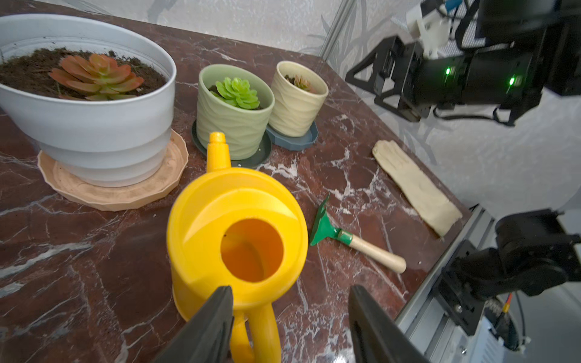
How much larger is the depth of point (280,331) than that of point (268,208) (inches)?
The depth offset of point (280,331) relative to point (268,208) is 2.6 inches.
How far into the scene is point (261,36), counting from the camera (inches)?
From the lens, point (261,36) is about 26.1 inches away.
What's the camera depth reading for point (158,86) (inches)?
Along the camera's viewing axis, point (158,86) is 8.5 inches out.
